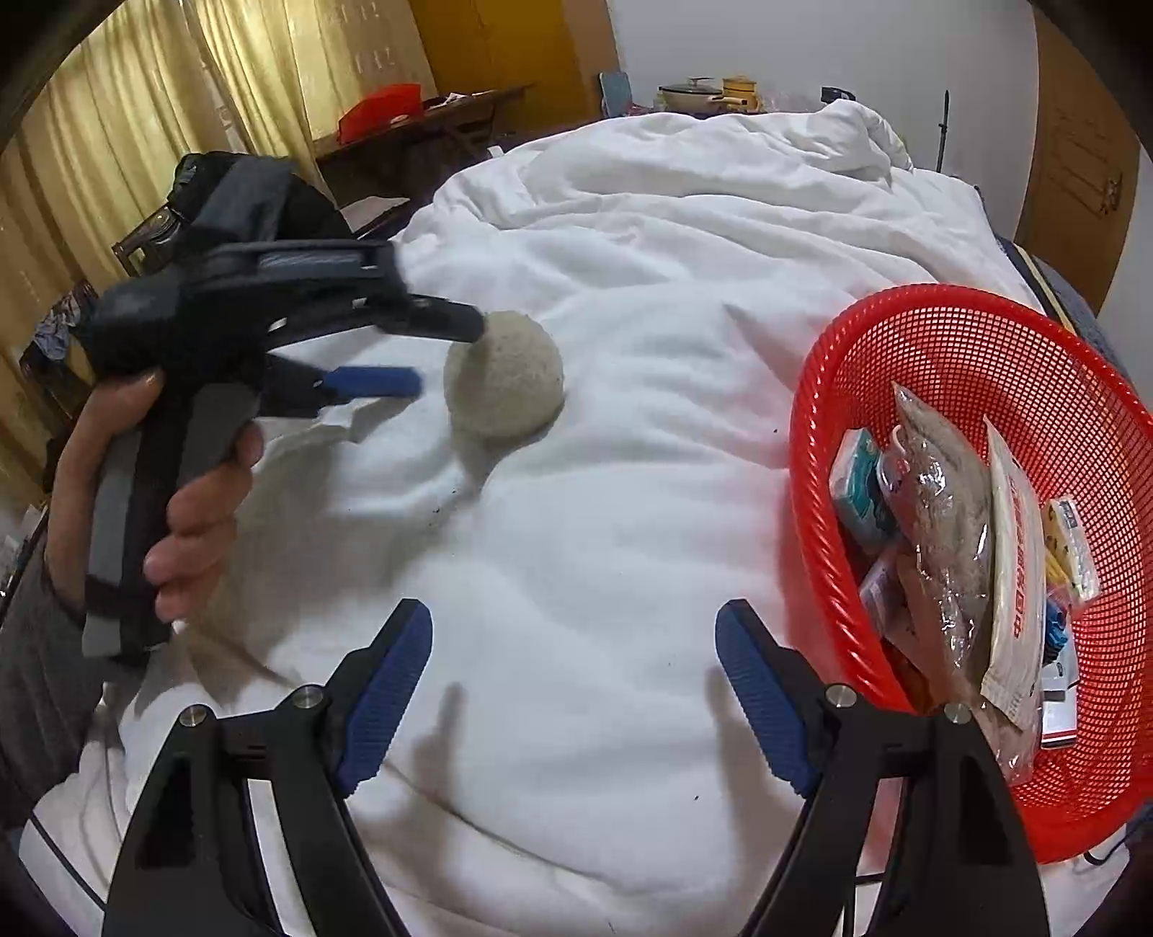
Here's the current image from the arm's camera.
Q: How distant is the cluttered desk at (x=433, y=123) from the duvet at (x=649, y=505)? Report lengths in millimetres.
A: 1881 millimetres
Q: How wide does the hand have to open to take the ball? Report lengths in millimetres.
A: 60 millimetres
Q: Could you estimate how far the ball is from the camera? Report lengths in millimetres.
A: 206 millimetres
